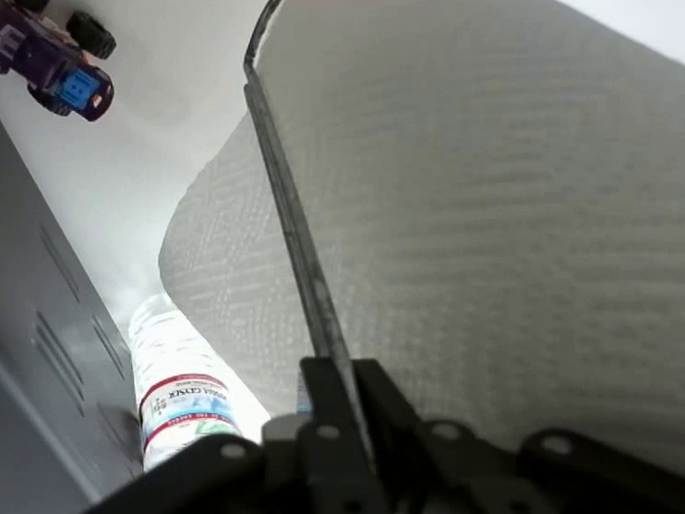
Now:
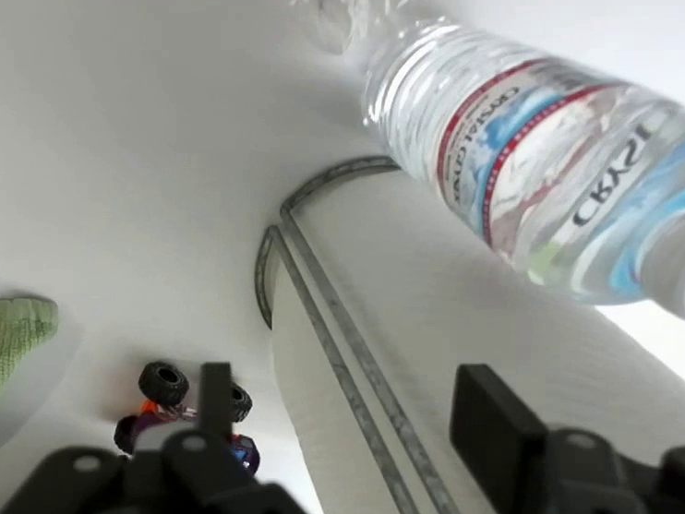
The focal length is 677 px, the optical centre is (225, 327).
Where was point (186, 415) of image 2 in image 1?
[45, 27]
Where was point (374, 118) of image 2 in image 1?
out of view
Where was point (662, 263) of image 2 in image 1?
out of view
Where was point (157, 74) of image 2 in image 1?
out of view
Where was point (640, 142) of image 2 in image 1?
out of view
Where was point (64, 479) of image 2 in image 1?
on the gripper
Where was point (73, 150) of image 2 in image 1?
out of view
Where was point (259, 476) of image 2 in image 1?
[113, 162]
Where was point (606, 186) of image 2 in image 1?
out of view
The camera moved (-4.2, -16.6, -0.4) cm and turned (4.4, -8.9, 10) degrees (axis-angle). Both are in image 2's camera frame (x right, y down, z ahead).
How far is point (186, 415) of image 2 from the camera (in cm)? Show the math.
In image 1: (45, 27)
Lens distortion: small
Corrected for the turn = (45, 27) rotated by (-4.4, 8.9, -10) degrees = (115, 120)
Shift in y = 120 - 415 = -295 px
Pixels from centre = 120 - 327 = -207 px
Depth = (focal length * move down - pixels from centre * move ahead) / shift = (677 * (-16.6) - (-207) * (-0.4)) / (-295) = (-11238.2 - 82.8) / (-295) = -11321 / (-295) = 38.4 cm
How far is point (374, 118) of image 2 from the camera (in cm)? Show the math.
In image 1: out of view, so can't triangulate
Depth by eye: about 32.0 cm
